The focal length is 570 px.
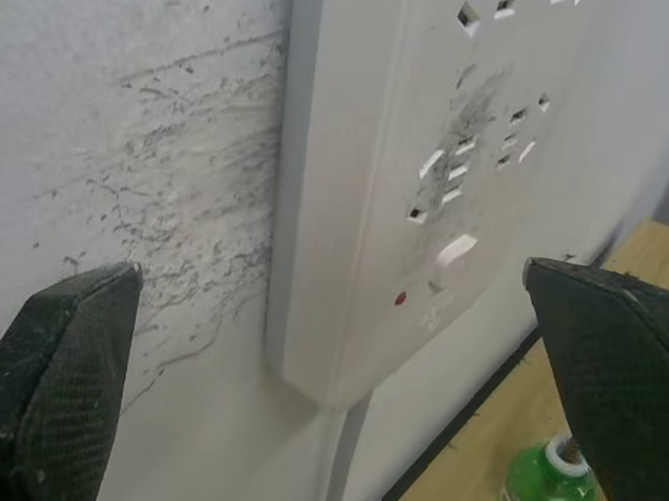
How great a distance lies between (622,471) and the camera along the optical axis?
7.7cm

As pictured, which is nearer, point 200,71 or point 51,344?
point 51,344

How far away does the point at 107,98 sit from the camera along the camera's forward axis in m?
0.085

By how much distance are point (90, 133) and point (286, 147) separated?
0.040m

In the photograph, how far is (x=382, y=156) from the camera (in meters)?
0.102

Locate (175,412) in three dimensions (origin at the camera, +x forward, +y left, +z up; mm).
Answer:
(134, 38, -39)

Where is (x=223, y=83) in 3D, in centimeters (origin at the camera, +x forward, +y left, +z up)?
(10.0, 2.0, 3.0)

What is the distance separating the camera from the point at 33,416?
0.061 metres

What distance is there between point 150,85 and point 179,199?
23 millimetres

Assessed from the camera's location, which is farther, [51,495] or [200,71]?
[200,71]

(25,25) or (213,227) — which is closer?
(25,25)

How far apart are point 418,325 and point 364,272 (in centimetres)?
4.8

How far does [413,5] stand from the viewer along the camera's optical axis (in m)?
0.087

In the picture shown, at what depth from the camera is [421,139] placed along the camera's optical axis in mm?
109

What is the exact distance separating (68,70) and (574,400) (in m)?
0.090

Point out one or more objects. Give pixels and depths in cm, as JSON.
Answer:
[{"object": "power strip", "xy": [450, 109], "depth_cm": 11.2}]

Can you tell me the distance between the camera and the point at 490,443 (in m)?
0.368

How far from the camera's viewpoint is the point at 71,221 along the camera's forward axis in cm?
9.1
